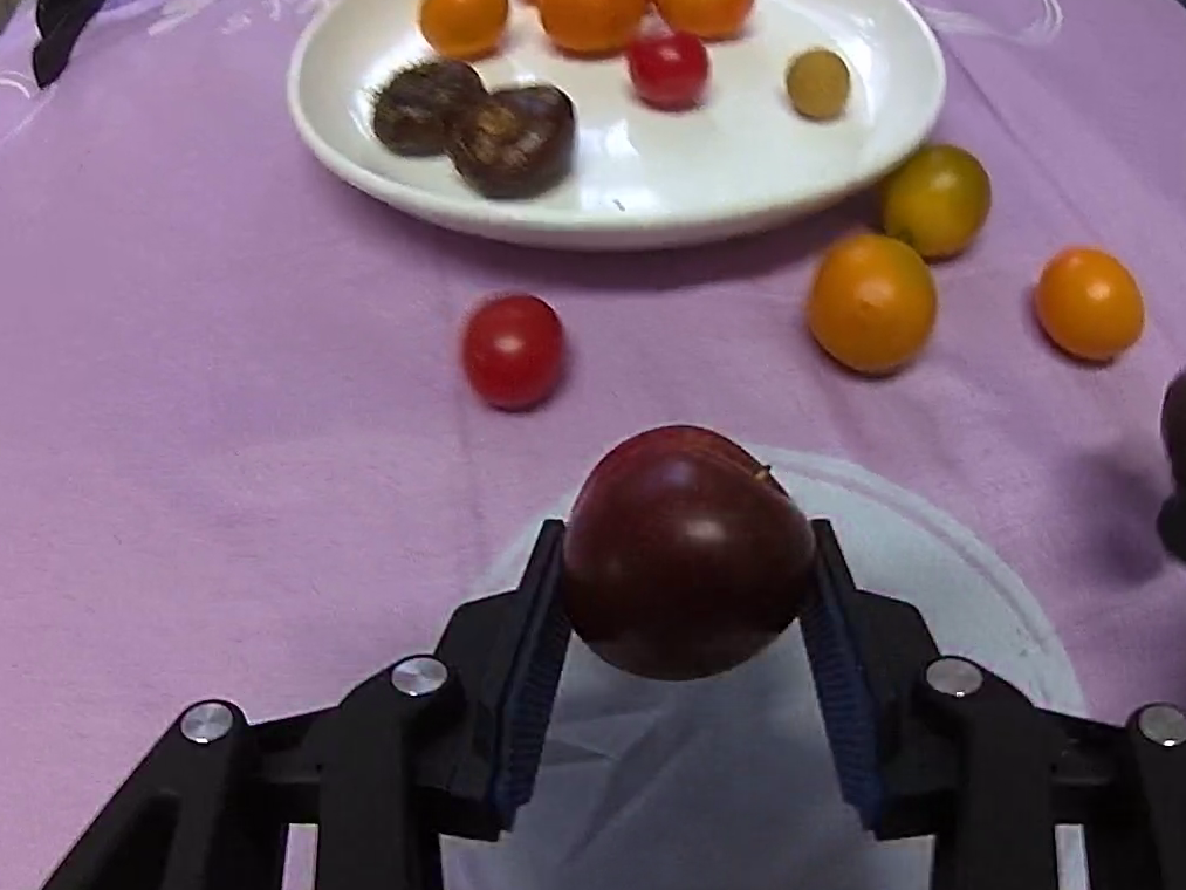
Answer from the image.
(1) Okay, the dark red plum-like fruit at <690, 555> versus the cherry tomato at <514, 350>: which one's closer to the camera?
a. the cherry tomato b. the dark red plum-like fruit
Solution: b.
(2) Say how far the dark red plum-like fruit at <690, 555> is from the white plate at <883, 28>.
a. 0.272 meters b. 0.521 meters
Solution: a.
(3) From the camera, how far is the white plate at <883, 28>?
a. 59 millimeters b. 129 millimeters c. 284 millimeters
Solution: c.
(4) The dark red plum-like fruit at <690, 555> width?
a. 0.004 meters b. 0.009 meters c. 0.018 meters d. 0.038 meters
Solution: d.
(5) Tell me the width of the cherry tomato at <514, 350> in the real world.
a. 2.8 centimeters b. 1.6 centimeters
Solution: a.
